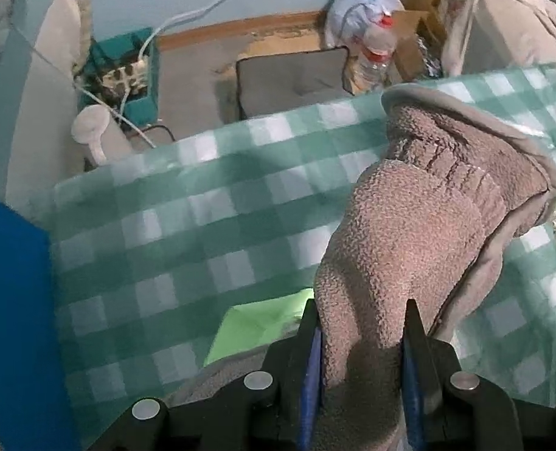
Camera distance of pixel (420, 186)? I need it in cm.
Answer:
It's about 10.7 centimeters away.
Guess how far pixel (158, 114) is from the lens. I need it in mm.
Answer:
Close to 1187 millimeters.
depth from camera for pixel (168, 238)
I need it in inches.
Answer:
Approximately 12.2 inches.
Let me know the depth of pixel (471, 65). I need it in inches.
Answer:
About 35.5 inches from the camera.
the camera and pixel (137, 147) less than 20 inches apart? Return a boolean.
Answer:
False
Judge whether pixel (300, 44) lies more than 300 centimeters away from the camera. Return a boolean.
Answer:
False
